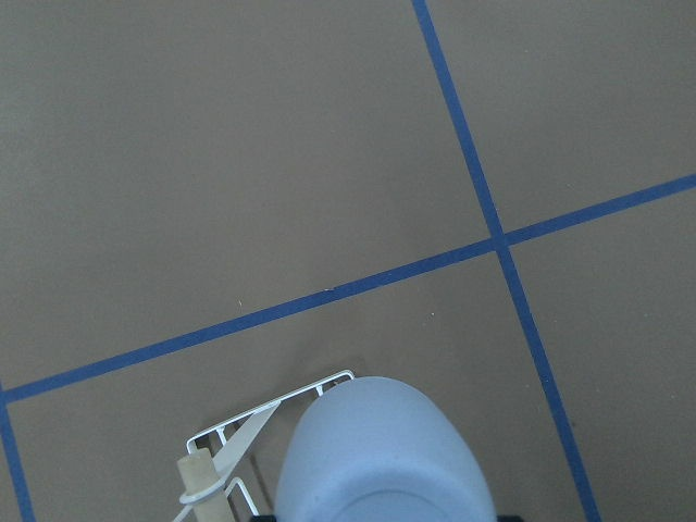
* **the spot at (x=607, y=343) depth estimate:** 0.380 metres
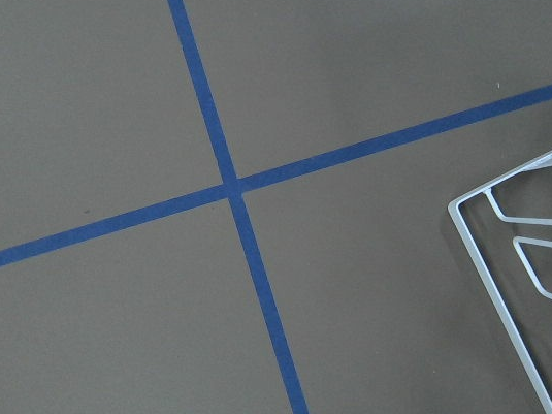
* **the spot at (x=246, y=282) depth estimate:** 0.330 metres
